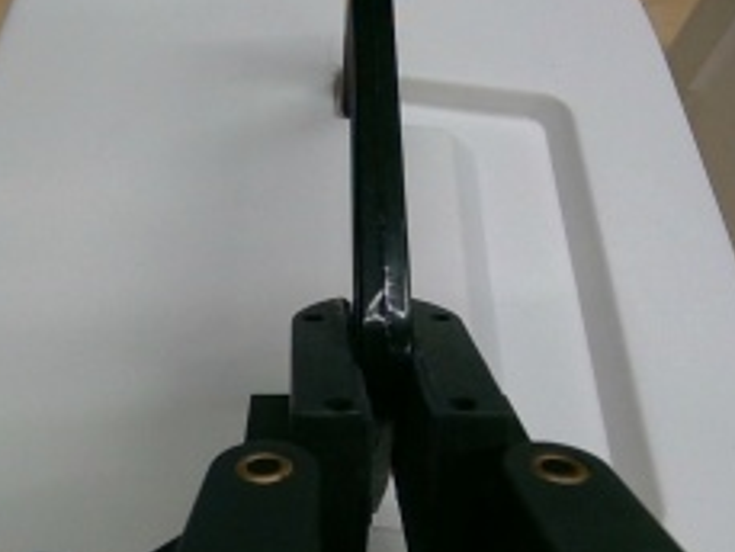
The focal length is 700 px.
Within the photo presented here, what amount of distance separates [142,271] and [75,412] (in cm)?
4.3

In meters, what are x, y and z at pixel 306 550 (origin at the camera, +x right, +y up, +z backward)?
(-0.005, -0.024, -0.058)

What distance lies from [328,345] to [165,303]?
7.3cm

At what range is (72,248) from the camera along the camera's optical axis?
0.511 feet

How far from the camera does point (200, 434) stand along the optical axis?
12.8 cm

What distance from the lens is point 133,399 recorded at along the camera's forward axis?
13.0cm

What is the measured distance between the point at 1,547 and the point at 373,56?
0.093 m

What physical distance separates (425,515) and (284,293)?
90 mm

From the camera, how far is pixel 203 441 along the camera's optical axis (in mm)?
126

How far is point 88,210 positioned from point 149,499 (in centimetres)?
7.9

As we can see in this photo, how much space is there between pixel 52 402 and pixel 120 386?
1.3cm

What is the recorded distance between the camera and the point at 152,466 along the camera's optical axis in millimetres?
119

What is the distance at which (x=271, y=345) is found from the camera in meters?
0.150

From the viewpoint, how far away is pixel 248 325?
0.153 m

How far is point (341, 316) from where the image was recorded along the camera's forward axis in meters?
0.099

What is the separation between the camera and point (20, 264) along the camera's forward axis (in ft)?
0.485

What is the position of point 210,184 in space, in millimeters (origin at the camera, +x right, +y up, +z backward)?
(-40, 23, -175)

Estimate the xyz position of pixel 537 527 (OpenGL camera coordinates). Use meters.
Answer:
(0.015, -0.023, -0.064)
